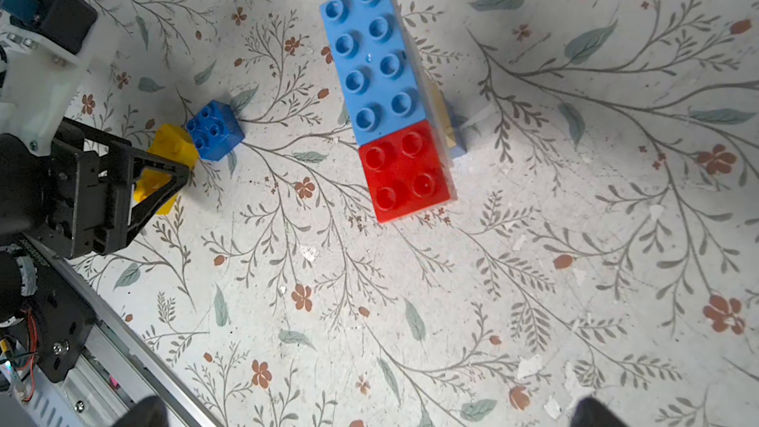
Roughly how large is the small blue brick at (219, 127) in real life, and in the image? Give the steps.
Actual span ~ 3.5 cm
Edge pixels: (193, 142), (235, 119)
Span in pixels = sqrt((235 - 193)**2 + (142 - 119)**2) = 48 px
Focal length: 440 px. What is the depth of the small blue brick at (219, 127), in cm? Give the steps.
Distance = focal length * actual span / span in pixels = 440 * 3.5 / 48 = 32.1 cm
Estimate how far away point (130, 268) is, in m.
0.374
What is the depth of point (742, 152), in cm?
23.2
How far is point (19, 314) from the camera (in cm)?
39.7
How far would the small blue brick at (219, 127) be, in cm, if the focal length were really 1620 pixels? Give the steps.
Distance = focal length * actual span / span in pixels = 1620 * 3.5 / 48 = 118.1 cm
